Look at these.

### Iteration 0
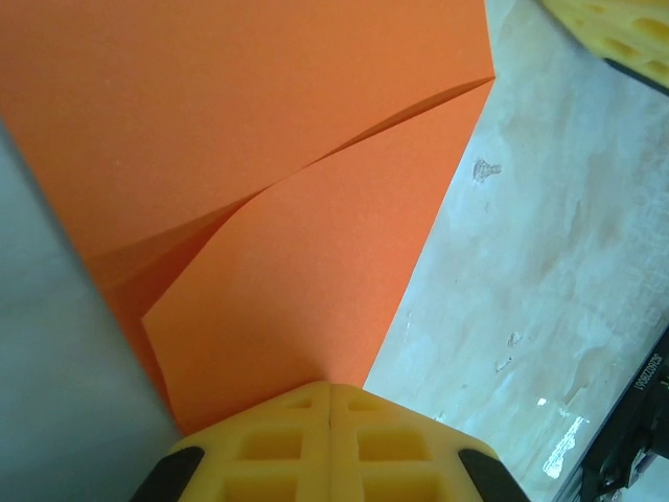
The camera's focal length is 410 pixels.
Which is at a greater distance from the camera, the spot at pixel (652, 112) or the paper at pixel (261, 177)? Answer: spot at pixel (652, 112)

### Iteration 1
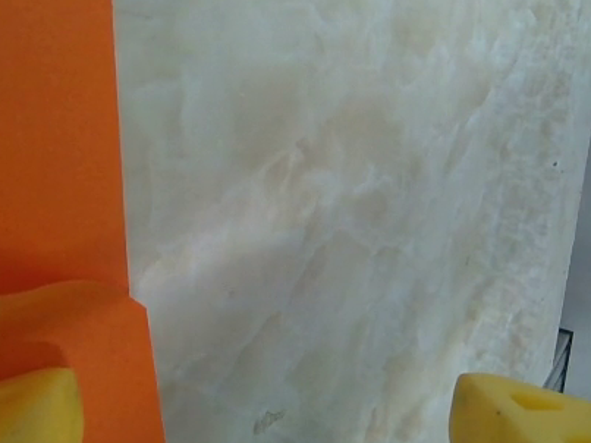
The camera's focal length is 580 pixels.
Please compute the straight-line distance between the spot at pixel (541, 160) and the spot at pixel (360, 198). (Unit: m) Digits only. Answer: 0.227
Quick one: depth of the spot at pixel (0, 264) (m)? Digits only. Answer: 0.082
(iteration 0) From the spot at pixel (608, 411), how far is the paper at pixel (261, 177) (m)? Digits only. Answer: 0.312
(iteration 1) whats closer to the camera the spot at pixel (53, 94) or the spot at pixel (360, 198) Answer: spot at pixel (53, 94)
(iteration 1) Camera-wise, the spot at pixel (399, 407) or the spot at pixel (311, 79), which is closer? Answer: spot at pixel (311, 79)
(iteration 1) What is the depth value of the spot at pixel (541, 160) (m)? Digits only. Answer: 0.356
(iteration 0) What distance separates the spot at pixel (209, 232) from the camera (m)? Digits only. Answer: 0.068
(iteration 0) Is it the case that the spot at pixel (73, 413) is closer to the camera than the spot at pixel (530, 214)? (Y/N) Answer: Y
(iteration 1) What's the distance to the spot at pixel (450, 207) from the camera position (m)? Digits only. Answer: 0.240
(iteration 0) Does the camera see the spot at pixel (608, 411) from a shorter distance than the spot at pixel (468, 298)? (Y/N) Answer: N
